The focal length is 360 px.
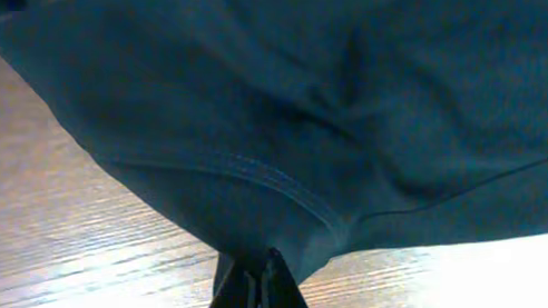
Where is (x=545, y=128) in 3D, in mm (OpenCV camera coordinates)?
(123, -12, 167)

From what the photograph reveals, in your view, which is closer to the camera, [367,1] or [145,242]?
[367,1]

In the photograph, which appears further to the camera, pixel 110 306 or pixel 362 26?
pixel 110 306

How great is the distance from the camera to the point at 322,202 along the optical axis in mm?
172

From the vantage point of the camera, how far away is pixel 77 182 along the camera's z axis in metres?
0.174

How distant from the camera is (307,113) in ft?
0.550

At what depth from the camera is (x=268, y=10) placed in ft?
0.518

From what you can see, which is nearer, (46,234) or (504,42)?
(504,42)

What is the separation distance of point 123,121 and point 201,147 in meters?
0.038

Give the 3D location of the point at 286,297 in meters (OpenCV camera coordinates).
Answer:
(0.002, 0.027, 0.068)

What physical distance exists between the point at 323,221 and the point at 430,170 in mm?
55

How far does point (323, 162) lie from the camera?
0.172m

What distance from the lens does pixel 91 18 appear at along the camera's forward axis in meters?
0.158

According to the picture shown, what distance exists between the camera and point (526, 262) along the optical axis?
190 millimetres

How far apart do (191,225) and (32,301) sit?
0.097 meters

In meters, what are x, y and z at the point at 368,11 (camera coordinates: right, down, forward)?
(0.041, -0.063, 0.158)

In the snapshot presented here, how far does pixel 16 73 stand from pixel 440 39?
194 mm

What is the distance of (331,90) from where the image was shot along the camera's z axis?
0.540 feet

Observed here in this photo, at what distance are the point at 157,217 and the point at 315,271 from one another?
0.274ft

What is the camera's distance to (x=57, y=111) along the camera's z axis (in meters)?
0.166

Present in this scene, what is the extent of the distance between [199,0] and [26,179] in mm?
121
